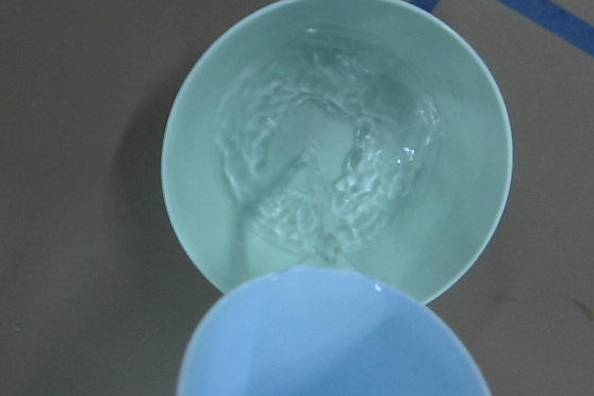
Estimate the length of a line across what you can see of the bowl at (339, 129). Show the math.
Actual size ≈ 11.7 cm
Opposite edges: (165, 134), (510, 152)
Size in pixels = sqrt((510 - 165)^2 + (152 - 134)^2) = 345 px
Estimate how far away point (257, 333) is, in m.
0.150
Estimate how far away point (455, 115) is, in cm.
18.7
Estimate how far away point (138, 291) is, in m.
0.230
